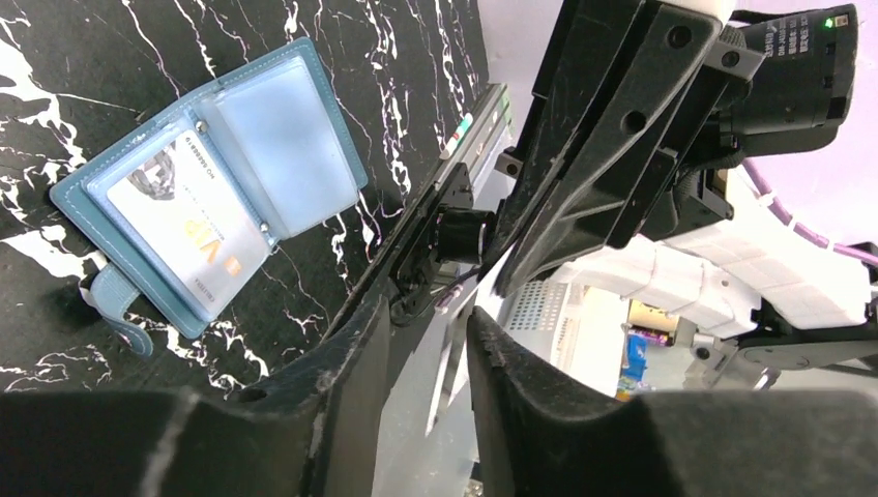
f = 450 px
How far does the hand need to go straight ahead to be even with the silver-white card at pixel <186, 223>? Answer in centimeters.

7.5

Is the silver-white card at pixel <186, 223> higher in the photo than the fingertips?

yes

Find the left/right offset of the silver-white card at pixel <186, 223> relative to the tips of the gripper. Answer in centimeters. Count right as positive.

-12.3

